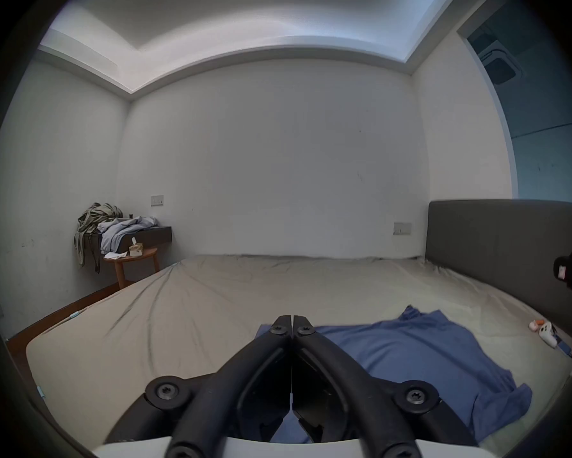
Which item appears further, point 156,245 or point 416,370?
point 156,245

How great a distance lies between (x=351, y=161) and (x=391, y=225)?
606 mm

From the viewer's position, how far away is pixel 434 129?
3.481ft

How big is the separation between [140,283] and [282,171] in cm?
121.7

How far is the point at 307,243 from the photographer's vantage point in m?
1.389

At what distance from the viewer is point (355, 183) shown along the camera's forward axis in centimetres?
131.5

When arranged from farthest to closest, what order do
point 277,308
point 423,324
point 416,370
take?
point 277,308 → point 423,324 → point 416,370

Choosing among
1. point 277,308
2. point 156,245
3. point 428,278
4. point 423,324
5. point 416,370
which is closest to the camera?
point 416,370

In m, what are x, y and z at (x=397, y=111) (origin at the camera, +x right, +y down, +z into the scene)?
(0.981, -1.068, 1.213)

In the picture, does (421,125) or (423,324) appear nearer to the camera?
(423,324)

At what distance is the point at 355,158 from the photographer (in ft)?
4.255

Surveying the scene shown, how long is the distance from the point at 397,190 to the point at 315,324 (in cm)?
126.4

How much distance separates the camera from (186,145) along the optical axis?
1402 millimetres

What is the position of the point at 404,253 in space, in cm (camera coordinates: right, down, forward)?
(100.1, 19.9, 132.3)

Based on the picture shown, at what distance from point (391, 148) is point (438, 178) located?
1.544 feet

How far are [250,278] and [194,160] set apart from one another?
1141mm

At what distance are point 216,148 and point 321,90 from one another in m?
1.025

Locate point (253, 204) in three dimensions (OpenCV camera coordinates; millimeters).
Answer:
(-257, -190, 1398)

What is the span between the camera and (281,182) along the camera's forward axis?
1.364 m

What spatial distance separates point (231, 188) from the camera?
4.597 ft

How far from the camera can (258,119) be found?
1333 mm

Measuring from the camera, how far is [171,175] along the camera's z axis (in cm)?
143.9

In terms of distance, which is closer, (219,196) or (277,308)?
(277,308)
